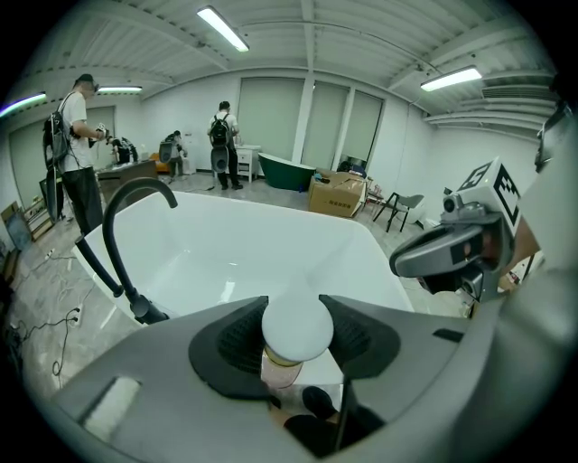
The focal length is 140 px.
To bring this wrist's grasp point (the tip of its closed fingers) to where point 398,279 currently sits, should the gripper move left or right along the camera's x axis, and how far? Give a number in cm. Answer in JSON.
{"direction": "right", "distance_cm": 40.0}

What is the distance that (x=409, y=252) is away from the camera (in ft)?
0.38

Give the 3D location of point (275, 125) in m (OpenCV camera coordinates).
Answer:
(-0.350, -2.505, 2.774)

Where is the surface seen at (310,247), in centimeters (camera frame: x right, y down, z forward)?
(12.4, 10.7, 85.4)

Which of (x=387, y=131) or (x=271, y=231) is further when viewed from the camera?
(x=387, y=131)

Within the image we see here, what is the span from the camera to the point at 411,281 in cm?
127.3

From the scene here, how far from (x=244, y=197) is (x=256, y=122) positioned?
2.11m

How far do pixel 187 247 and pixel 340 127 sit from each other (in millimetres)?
3610

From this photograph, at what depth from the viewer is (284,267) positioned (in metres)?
0.91

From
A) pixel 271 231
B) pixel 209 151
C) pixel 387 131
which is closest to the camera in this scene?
pixel 271 231

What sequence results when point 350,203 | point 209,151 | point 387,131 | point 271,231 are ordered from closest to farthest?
point 271,231 < point 350,203 < point 387,131 < point 209,151

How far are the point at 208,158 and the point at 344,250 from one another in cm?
393.6

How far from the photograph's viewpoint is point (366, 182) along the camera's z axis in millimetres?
1846

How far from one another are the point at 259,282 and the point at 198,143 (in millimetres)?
3969

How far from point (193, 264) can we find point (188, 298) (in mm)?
269

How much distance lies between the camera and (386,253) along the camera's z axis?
155.0 centimetres

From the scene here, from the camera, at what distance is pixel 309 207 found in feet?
7.05

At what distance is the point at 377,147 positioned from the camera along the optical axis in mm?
2594

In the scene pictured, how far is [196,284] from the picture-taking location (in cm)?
74.1

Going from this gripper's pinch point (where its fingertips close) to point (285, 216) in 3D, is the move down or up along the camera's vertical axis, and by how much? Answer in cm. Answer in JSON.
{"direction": "up", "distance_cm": 13.1}

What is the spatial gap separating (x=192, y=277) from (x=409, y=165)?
452.3cm

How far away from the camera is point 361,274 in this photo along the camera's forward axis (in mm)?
609

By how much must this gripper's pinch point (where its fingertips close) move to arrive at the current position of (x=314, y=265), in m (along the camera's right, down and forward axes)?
(0.156, 0.185, 0.793)

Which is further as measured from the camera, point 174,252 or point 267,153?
point 267,153

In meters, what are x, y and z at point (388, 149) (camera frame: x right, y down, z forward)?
(2.333, -1.922, 2.557)

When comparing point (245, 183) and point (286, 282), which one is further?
point (245, 183)

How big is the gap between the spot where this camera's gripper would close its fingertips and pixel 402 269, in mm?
110
